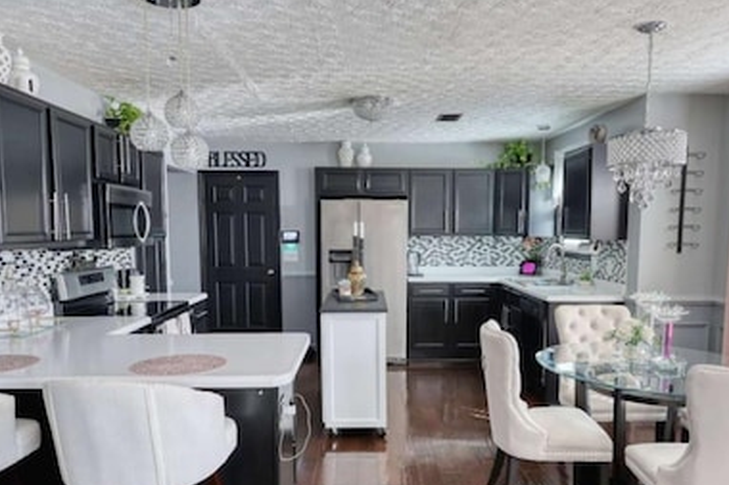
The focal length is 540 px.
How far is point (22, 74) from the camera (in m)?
2.68
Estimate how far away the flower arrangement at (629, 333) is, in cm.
263.2
